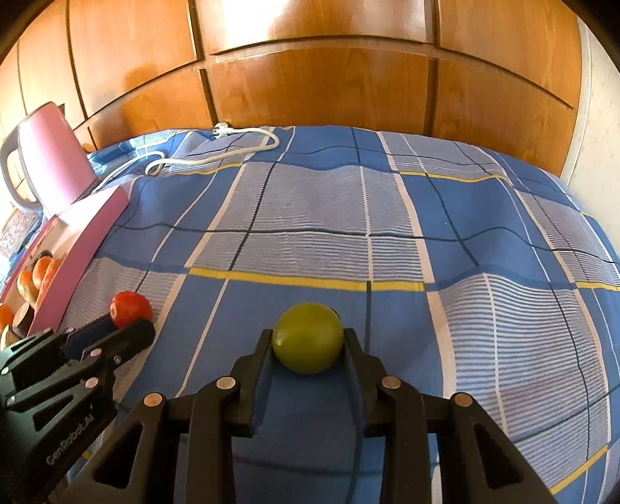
<question>Who's farther from the camera here, the spot at pixel (221, 371) or the spot at pixel (263, 393)? Use a full sentence.</question>
<answer>Looking at the spot at pixel (221, 371) and the spot at pixel (263, 393), the one further back is the spot at pixel (221, 371).</answer>
<question>Distance of the spot at pixel (130, 339) from the lens? Use a full sentence.</question>
<answer>From the viewpoint of this photo, the spot at pixel (130, 339) is 0.107 m away.</answer>
<question>how far away is the spot at pixel (384, 183) from the camera in this shot
Use a full sentence.</question>
<answer>From the lens, the spot at pixel (384, 183) is about 0.226 m away.</answer>
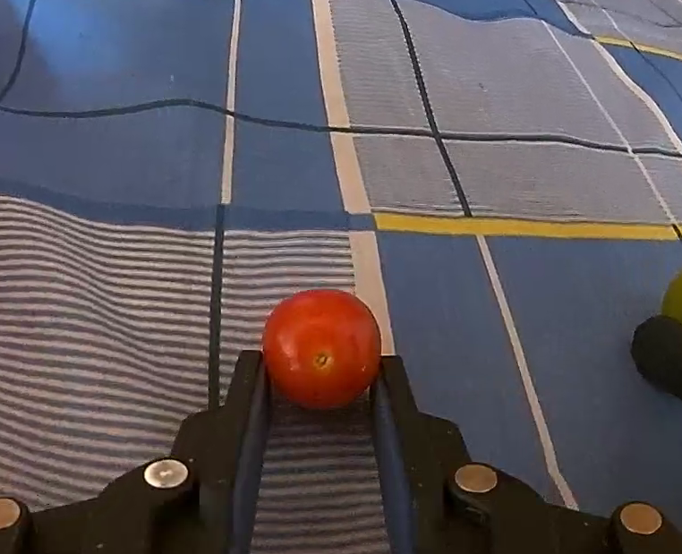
<question>Who's farther from the camera here, the spot at pixel (419, 415) or the spot at pixel (490, 405)? Use a full sentence.</question>
<answer>Looking at the spot at pixel (419, 415) and the spot at pixel (490, 405), the one further back is the spot at pixel (490, 405).</answer>
<question>Distance of the spot at pixel (29, 224) from the lens? Use a full sentence.</question>
<answer>From the viewpoint of this photo, the spot at pixel (29, 224) is 0.143 m away.</answer>
<question>how far away is the spot at pixel (186, 200) from the camera in this shot
Use a full sentence.</question>
<answer>From the lens, the spot at pixel (186, 200) is about 0.161 m away.</answer>
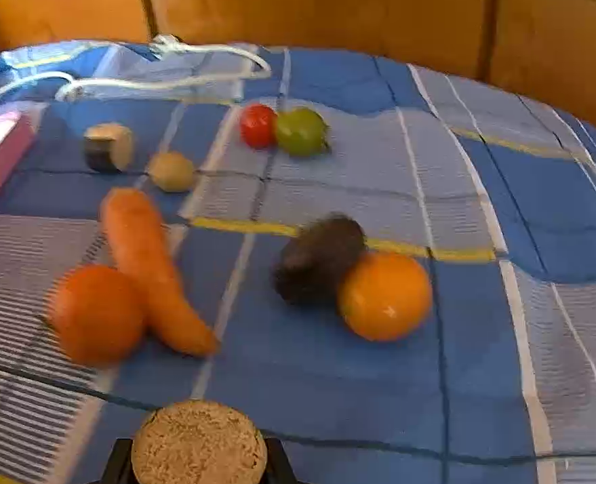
<question>Who's farther from the camera here, the spot at pixel (62, 116) or the spot at pixel (160, 282)? Use a full sentence.</question>
<answer>Looking at the spot at pixel (62, 116) and the spot at pixel (160, 282), the one further back is the spot at pixel (62, 116).</answer>
<question>Distance of the spot at pixel (261, 415) from the lens? Use a full sentence.</question>
<answer>From the viewpoint of this photo, the spot at pixel (261, 415) is 0.135 m away.</answer>
<question>how far away is the spot at pixel (262, 78) from the camera in this shot
Use a full sentence.</question>
<answer>From the lens, the spot at pixel (262, 78) is about 0.366 m away.</answer>
